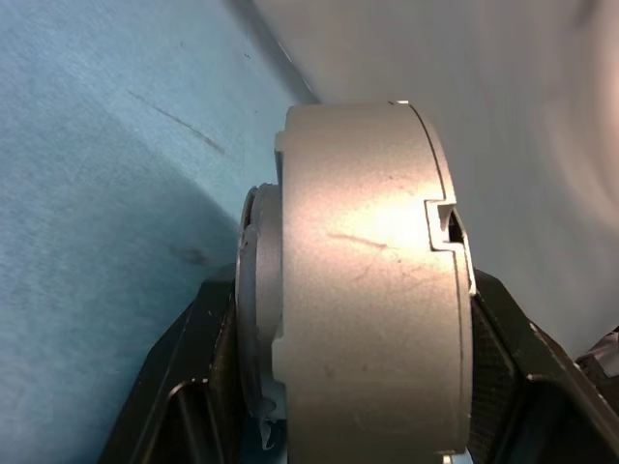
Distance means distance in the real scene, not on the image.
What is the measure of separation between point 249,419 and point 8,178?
77mm

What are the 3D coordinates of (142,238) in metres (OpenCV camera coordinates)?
(-0.043, 0.001, 0.097)

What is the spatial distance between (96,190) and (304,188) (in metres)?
0.06

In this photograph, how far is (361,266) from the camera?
6.3cm

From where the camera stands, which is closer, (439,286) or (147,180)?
(439,286)

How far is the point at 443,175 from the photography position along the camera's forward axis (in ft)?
0.24

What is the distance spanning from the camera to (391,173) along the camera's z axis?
0.07m

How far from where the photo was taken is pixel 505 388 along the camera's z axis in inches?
2.42

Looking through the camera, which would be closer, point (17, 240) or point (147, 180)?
point (17, 240)

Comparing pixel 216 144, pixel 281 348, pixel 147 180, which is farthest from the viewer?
pixel 216 144

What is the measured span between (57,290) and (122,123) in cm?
6.2

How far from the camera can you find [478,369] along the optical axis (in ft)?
0.23

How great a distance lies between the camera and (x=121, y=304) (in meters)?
0.08

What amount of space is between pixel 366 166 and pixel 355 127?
11 mm

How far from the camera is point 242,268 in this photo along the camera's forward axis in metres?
0.08

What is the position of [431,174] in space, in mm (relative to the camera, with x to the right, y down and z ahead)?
(23, -11, 71)

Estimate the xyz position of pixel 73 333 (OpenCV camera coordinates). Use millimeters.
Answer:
(-46, 19, 73)

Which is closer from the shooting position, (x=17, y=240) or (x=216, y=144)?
(x=17, y=240)

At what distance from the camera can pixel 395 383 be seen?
6.0 cm

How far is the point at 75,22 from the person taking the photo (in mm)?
122

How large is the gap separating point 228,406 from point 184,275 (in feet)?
0.13

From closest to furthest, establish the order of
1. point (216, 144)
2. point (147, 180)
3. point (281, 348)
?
point (281, 348) < point (147, 180) < point (216, 144)

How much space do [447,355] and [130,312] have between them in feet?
0.21
